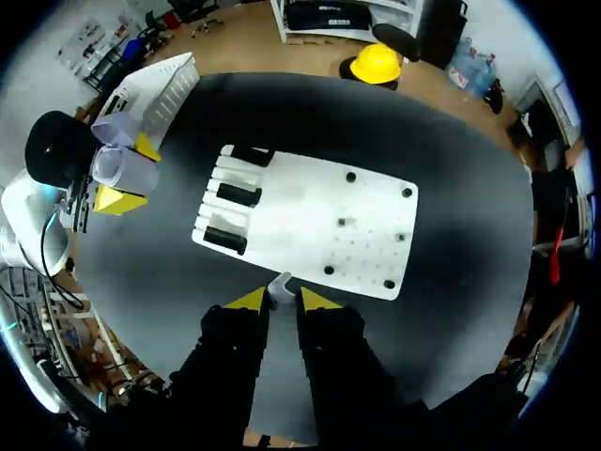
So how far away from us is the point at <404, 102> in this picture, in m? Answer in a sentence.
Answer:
From where the picture was taken, the point at <404, 102> is about 0.265 meters away.
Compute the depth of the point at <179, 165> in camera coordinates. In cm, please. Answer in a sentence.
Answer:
Measured from the camera, the point at <179, 165> is 30.8 centimeters away.
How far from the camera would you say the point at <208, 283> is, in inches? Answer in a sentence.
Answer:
Looking through the camera, the point at <208, 283> is about 10.3 inches away.
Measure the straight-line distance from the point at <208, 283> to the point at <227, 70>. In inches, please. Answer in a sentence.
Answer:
The segment joining the point at <208, 283> and the point at <227, 70> has a length of 72.3 inches.
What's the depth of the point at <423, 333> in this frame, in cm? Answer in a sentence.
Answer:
The camera sees the point at <423, 333> at a depth of 20.2 centimeters.
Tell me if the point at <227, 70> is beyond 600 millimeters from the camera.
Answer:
Yes
